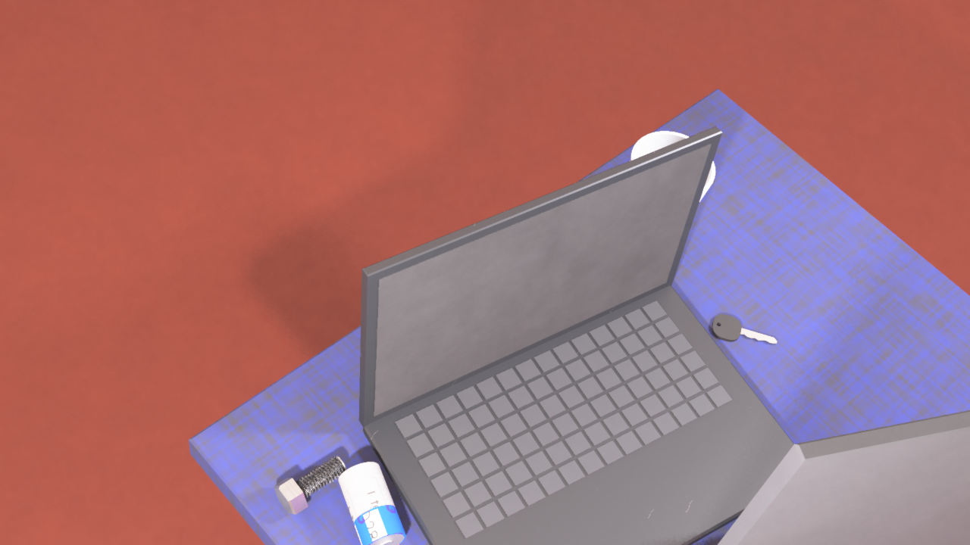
> quick check: the key at (735, 329) or the bolt at (308, 485) closer to cam? Answer in JSON.
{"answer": "bolt"}
> Of the two, the battery at (371, 506) and pixel (790, 220), which one is farther back? Answer in JSON.
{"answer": "pixel (790, 220)"}
> Please tell me whether the laptop at (562, 372) or pixel (248, 534) is farther from the camera. Answer in JSON.
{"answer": "pixel (248, 534)"}
> The key at (735, 329) and pixel (746, 393): distance (centimeters)? Answer in JSON.
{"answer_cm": 7.0}
> Does the gap between the lens and pixel (949, 317) exceed 260 centimeters? Answer in JSON.
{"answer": false}
> Tell me whether pixel (803, 537) is closer to the camera than pixel (746, 393). Answer in JSON.
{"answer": true}
> Is pixel (220, 304) less than 290 centimeters from the camera? Answer in JSON.
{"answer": true}
> Looking at this photo, what's the depth of pixel (420, 504) (centimeters)? Answer in JSON.
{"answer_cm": 93.2}
